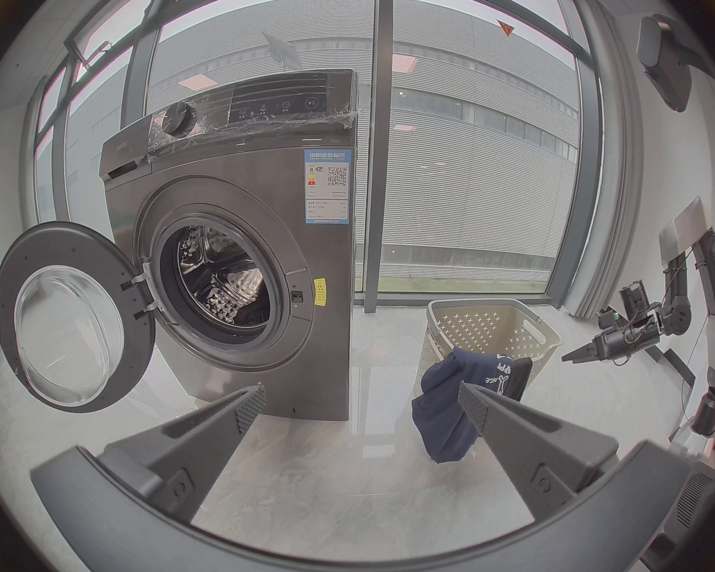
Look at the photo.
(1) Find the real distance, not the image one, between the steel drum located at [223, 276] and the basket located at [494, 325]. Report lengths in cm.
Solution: Approximately 101.2 cm.
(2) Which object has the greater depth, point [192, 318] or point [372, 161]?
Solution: Point [372, 161].
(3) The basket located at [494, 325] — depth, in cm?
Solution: Approximately 66.1 cm.
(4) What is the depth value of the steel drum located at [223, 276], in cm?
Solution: Approximately 69.0 cm.
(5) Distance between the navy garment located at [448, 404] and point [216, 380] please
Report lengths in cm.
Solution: Approximately 62.6 cm.
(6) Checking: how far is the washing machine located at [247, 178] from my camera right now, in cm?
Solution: Approximately 27.4 cm.
